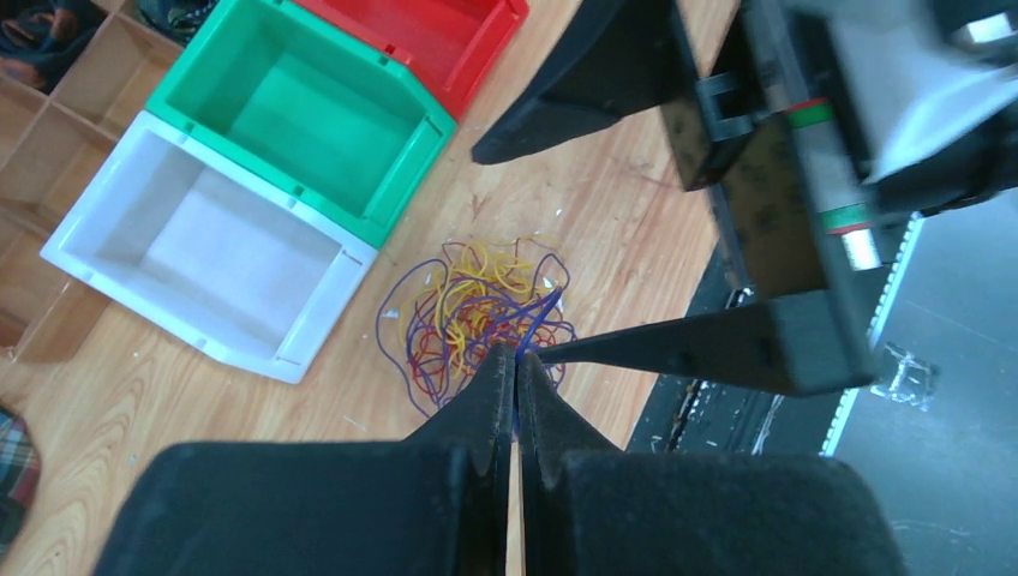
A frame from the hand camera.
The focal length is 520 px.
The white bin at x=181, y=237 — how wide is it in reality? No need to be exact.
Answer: About 12 centimetres, judging by the image.
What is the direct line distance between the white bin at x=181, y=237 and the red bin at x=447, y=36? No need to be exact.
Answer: Around 28 centimetres.
